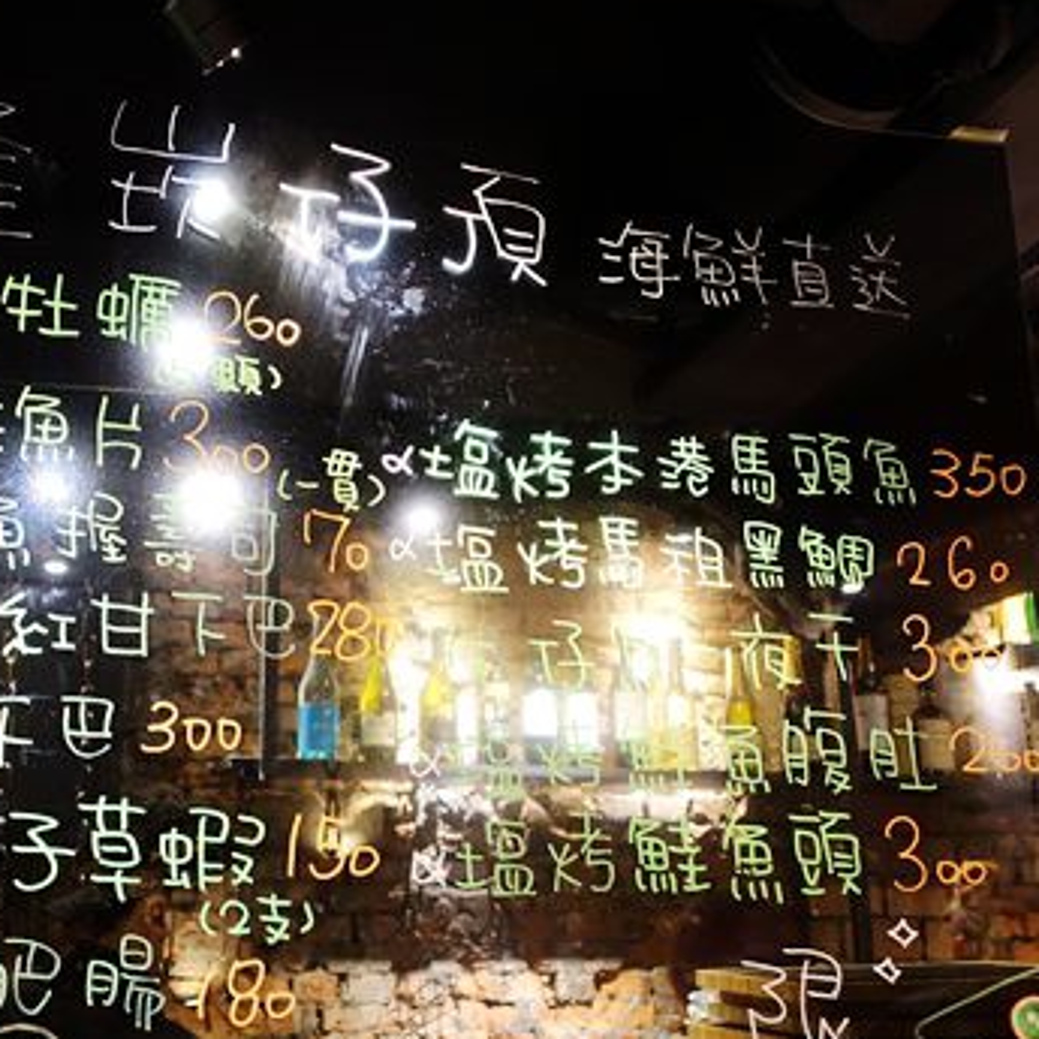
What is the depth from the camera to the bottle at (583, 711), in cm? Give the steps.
Opposite edges: (584, 670), (594, 755)
Real size parallel to the image plane ≈ 19.9 cm
Apparent size = √((594 - 584)² + (755 - 670)²) = 86 px
Focal length ≈ 1300 px
Distance = focal length × real size / apparent size = 1300 × 19.9 / 86 = 300.8 cm
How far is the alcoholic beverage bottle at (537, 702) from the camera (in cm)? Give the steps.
Opposite edges: (540, 647), (539, 757)
Real size parallel to the image plane ≈ 25.7 cm
Apparent size = √((540 - 539)² + (757 - 647)²) = 110 px
Distance = focal length × real size / apparent size = 1300 × 25.7 / 110 = 303.7 cm
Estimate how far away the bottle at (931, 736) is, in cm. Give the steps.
Opposite edges: (928, 688), (940, 775)
Real size parallel to the image plane ≈ 21.1 cm
Apparent size = √((940 - 928)² + (775 - 688)²) = 88 px
Distance = focal length × real size / apparent size = 1300 × 21.1 / 88 = 311.7 cm
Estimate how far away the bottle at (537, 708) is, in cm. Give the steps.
Opposite edges: (540, 645), (540, 758)
Real size parallel to the image plane ≈ 26.4 cm
Apparent size = 758 - 645 = 113 px
Distance = focal length × real size / apparent size = 1300 × 26.4 / 113 = 303.7 cm
